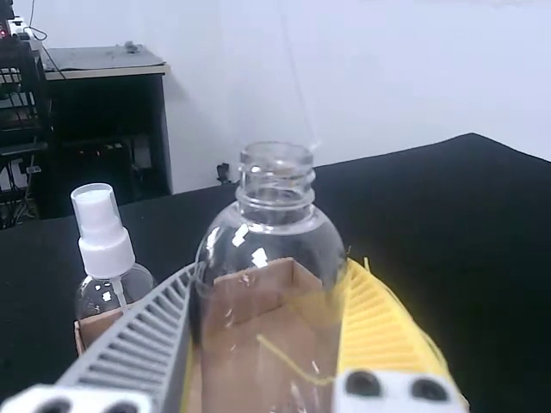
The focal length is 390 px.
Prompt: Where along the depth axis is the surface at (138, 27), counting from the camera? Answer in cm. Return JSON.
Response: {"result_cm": 192.1}

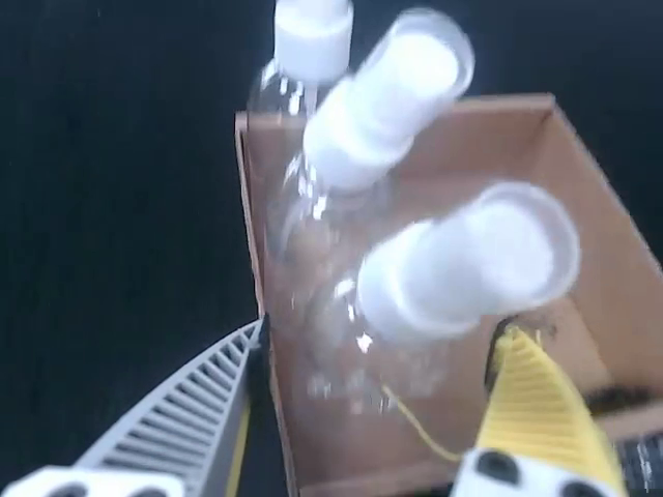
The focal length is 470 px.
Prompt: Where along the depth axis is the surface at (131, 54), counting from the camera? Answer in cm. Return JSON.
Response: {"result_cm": 31.5}

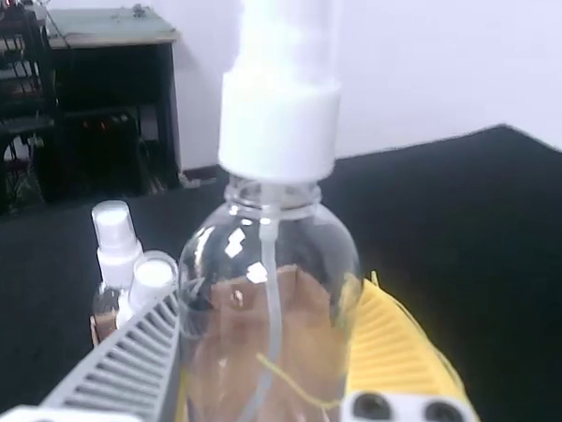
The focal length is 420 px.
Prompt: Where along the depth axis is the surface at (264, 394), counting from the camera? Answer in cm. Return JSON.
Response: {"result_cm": 9.5}

